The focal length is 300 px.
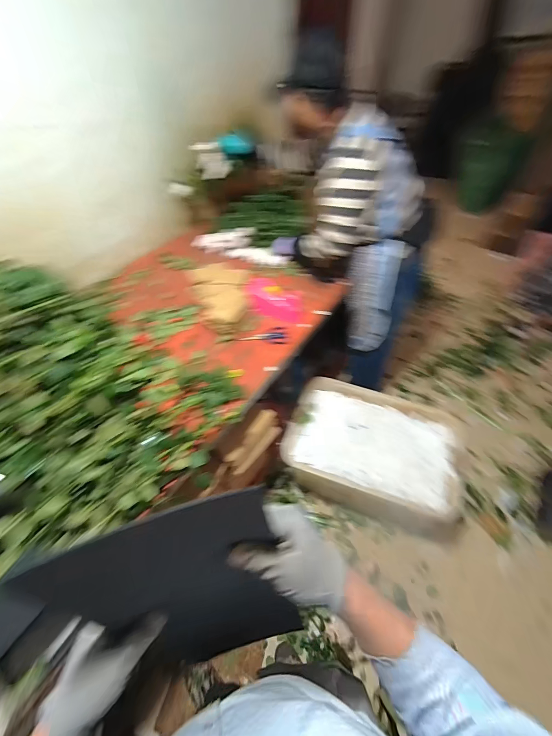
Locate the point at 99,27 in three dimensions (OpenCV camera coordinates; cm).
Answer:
(-61.8, -119.1, 105.9)

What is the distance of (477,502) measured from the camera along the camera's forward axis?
1.429m

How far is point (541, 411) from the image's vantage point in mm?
1802

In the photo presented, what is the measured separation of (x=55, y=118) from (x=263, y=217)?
33.21 inches

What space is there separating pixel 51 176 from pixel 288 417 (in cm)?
129.0

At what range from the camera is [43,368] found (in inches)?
31.20

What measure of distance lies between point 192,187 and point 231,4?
2.254 ft

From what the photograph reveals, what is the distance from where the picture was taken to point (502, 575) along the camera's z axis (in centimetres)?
129.1

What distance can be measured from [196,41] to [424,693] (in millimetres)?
1950

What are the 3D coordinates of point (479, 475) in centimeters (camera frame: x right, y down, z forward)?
(100.6, 53.2, 149.6)

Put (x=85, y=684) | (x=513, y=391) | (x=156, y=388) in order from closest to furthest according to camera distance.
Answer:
(x=85, y=684), (x=156, y=388), (x=513, y=391)

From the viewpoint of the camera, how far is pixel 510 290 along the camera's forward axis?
2.181 meters

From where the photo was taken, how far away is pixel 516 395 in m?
1.877

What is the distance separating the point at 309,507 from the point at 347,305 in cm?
95.7

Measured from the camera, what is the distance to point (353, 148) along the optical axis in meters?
0.910

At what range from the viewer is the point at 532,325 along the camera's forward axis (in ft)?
7.102

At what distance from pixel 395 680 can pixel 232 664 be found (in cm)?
109.3

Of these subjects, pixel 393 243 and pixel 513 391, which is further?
pixel 513 391

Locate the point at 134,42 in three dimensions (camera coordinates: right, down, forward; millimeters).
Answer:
(-526, -1213, 1127)

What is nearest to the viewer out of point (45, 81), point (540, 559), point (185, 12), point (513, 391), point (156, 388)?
point (156, 388)

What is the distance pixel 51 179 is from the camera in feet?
3.472

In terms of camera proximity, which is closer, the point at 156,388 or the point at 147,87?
the point at 156,388

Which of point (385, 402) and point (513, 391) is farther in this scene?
point (513, 391)
